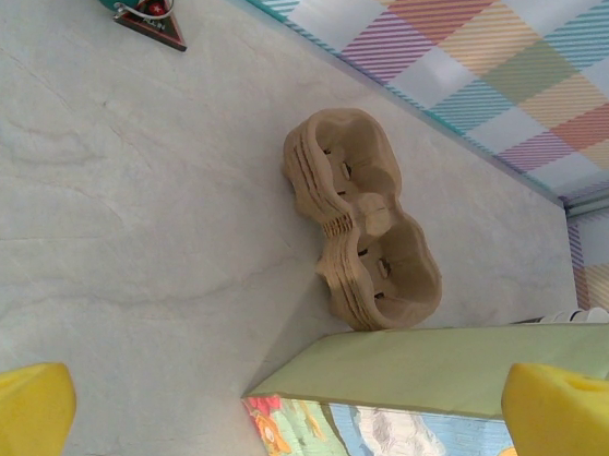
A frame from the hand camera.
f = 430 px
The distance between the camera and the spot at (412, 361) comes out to 0.282 m.
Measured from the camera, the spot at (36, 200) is 0.310 m away.
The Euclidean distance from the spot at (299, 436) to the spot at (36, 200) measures 0.265 m.
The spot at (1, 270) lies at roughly 0.286 m from the camera.
